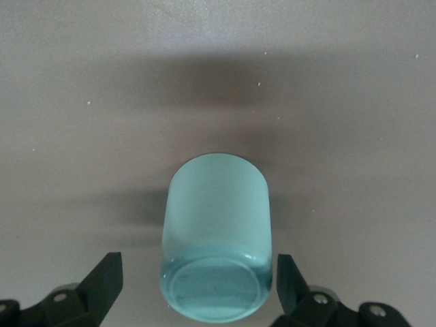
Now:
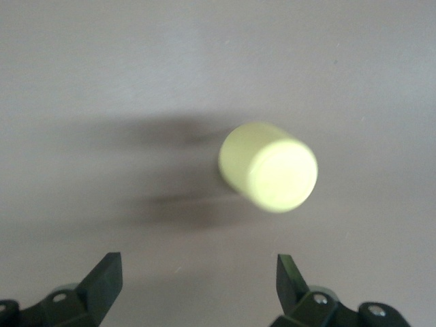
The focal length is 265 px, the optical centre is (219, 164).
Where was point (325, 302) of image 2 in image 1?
on the gripper
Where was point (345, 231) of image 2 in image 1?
[415, 43]
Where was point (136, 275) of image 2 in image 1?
[24, 104]
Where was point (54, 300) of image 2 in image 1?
on the gripper
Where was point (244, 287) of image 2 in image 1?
[207, 143]
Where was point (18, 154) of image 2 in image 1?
out of view
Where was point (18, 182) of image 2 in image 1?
out of view
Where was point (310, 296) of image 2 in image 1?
on the gripper
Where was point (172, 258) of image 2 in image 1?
[75, 76]
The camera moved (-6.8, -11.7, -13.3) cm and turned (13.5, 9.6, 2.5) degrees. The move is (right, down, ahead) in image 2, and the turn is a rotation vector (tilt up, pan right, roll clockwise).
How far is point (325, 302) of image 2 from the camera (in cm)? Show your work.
Match in image 1: it moves with the camera, so can't triangulate
Depth: about 10.2 cm
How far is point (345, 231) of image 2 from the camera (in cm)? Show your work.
Match in image 1: (415, 43)
Lens distortion: small
Corrected for the turn = (415, 43) rotated by (-13.5, -9.6, -2.5) degrees = (339, 114)
Shift in y = 114 - 231 = -117 px
Pixels from centre = 114 - 164 = -50 px
Depth = (focal length * move down - pixels from centre * move ahead) / shift = (265 * (-11.7) - (-50) * (-13.3)) / (-117) = (-3100.5 - 665) / (-117) = -3765.5 / (-117) = 32.2 cm
